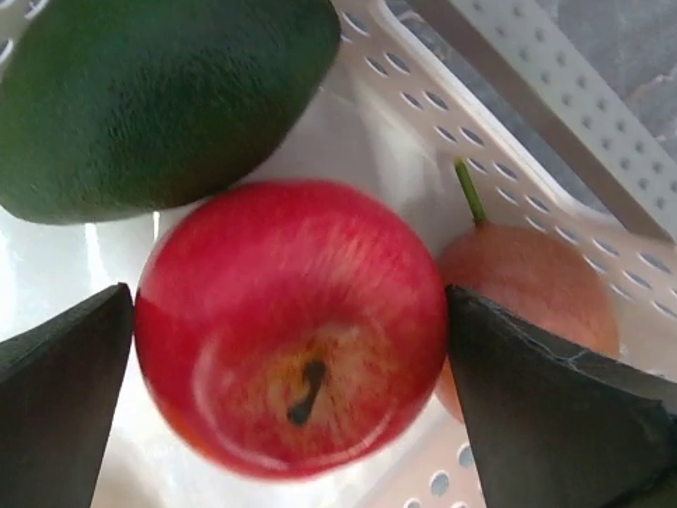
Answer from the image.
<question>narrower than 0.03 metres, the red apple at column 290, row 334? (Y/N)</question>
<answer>N</answer>
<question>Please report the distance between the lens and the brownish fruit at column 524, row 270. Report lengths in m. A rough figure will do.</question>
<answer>0.15 metres</answer>
